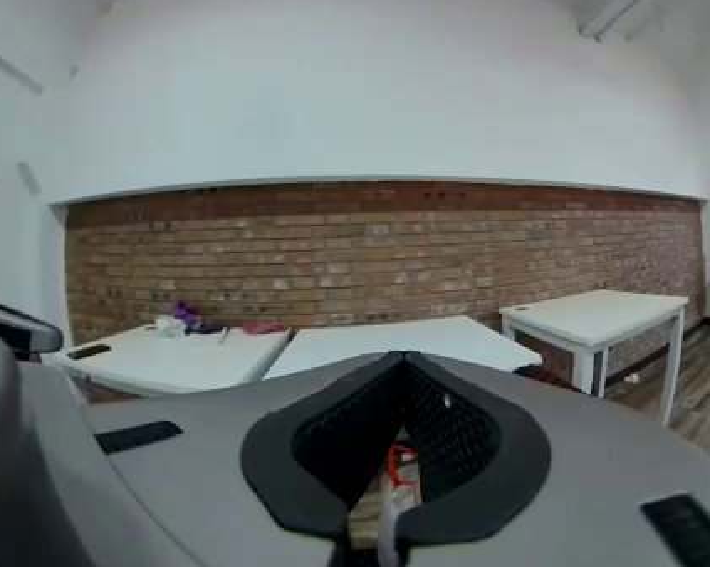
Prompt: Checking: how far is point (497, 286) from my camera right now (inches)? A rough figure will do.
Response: 47

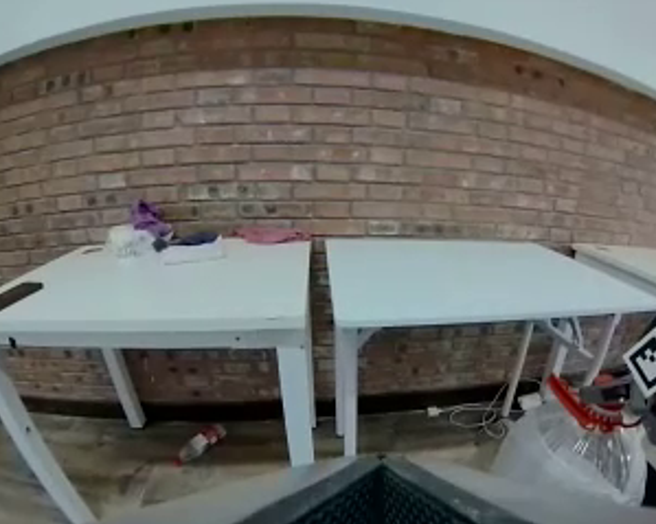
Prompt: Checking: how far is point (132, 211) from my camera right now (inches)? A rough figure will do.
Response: 37

